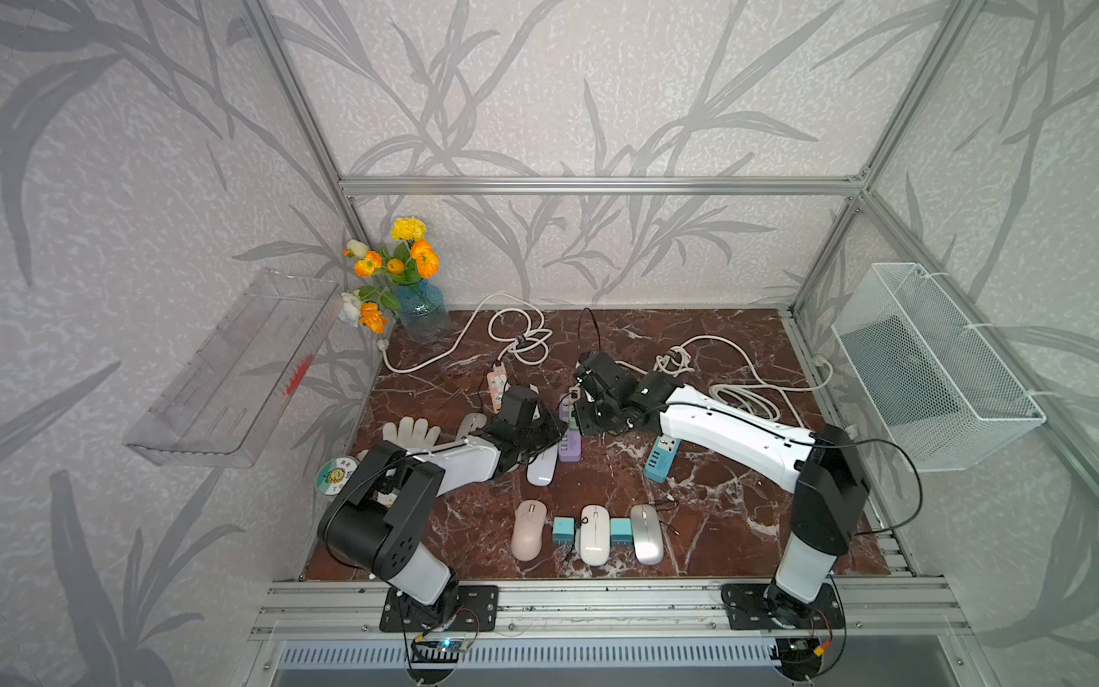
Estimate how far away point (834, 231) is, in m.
1.05
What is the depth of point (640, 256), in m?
1.15
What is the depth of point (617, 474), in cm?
91.6
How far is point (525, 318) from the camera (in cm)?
113.9
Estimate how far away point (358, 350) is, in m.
1.09
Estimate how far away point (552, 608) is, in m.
0.76
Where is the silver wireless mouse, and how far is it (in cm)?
(646, 524), 82.7 cm
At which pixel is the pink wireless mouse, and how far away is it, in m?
(530, 516), 0.828 m
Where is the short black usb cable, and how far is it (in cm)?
(668, 496), 88.4 cm
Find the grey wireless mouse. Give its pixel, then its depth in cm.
(471, 420), 97.5 cm
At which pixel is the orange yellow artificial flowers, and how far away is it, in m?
(410, 258), 0.808 m
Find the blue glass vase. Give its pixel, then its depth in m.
(425, 318), 1.085 m
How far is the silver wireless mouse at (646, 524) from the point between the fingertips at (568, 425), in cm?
25.5
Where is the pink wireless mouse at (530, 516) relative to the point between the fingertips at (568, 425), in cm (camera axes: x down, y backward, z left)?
15.8, 10.2, 7.2
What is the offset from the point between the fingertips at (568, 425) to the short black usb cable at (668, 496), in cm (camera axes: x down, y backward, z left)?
14.0, 4.6, -21.3
